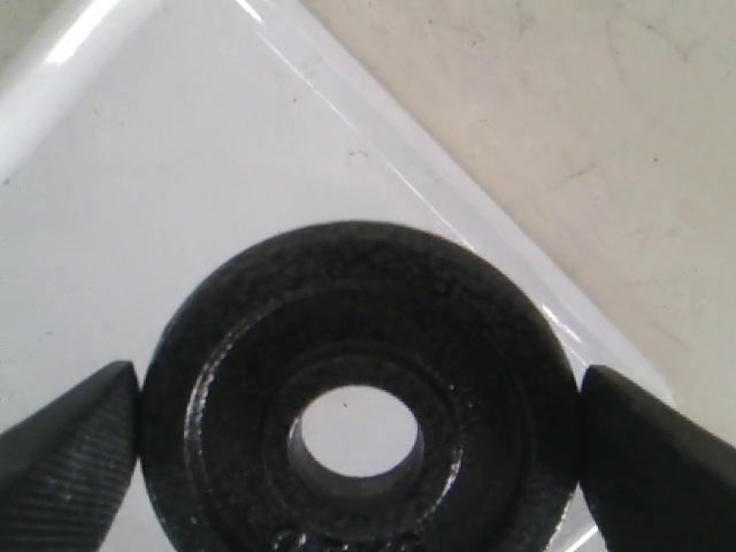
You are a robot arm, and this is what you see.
[INFO] the surface at 561,207 range from camera: 8 inches.
[INFO] measured depth of the surface at 36,308: 9 inches.
[INFO] direct distance the surface at 668,221–the surface at 204,238: 7 inches.
[INFO] sensor-to-surface at 473,266 distance: 4 inches.
[INFO] camera range to the surface at 668,221: 8 inches.
[INFO] the surface at 204,238-the surface at 623,389 closer to camera: The surface at 623,389.
[INFO] the surface at 687,293 camera distance: 8 inches.
[INFO] the surface at 561,207 / the surface at 473,266 distance: 4 inches.
